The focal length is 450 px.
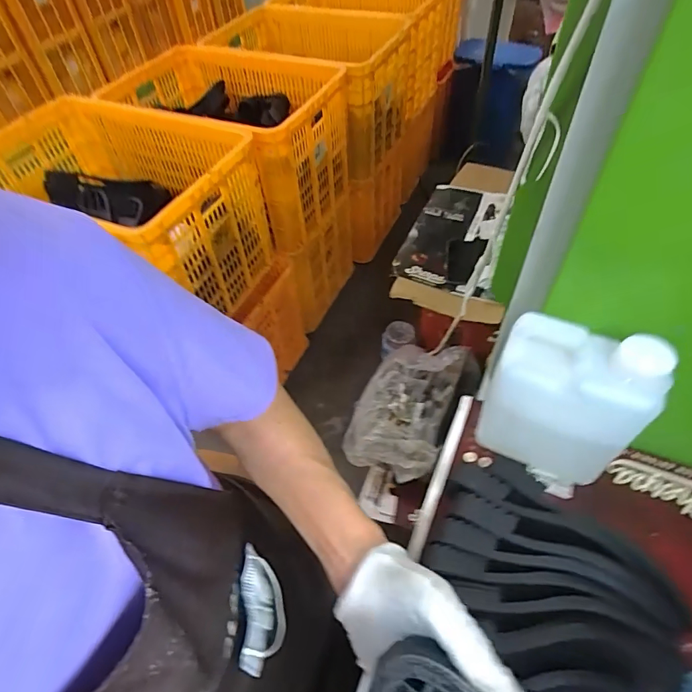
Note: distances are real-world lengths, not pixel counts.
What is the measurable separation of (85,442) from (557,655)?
35.9cm

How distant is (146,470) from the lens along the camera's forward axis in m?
0.244

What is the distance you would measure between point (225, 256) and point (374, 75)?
0.839 m

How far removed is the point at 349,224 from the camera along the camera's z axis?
1.834 m

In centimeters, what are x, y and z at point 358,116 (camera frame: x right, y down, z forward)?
(4.4, -78.2, 152.2)

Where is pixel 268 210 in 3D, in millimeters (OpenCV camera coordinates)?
(-226, -397, 1308)

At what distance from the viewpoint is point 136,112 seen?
125.6cm

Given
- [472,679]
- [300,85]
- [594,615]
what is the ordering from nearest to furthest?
[472,679] < [594,615] < [300,85]

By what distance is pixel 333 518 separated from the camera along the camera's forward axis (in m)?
0.328

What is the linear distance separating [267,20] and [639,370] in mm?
2072

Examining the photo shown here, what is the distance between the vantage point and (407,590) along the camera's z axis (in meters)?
0.257

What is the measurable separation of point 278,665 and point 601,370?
0.383m

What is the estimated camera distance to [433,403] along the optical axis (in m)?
1.275

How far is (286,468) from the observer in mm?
372

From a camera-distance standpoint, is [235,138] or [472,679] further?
[235,138]

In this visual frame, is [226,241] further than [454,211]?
No

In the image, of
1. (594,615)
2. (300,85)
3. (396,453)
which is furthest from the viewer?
(300,85)

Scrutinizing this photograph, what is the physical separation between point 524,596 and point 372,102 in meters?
1.571

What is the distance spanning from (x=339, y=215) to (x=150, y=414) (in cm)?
155.1

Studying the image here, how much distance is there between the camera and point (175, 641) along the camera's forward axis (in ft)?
0.689

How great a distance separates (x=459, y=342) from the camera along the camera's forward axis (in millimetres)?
1265

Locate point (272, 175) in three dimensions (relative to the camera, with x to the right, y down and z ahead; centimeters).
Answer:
(-20.5, -47.7, 124.9)

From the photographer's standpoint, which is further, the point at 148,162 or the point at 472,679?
the point at 148,162
